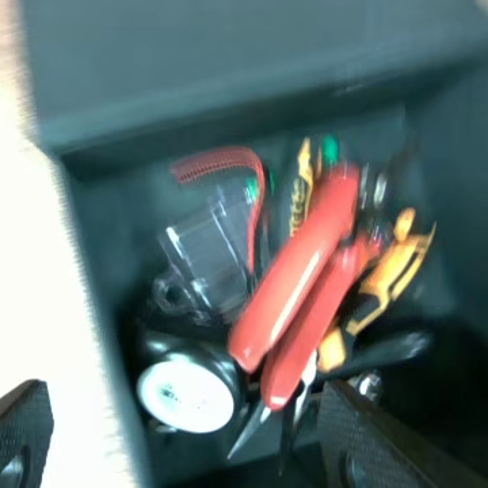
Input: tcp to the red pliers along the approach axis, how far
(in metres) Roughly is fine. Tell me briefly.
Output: 0.08 metres more.
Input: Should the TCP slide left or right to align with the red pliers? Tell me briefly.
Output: Right, I think.
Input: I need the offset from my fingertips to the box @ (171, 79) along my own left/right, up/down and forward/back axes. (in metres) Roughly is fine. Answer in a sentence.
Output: Move the gripper 0.01 metres to the left, 0.06 metres up and 0.11 metres forward.
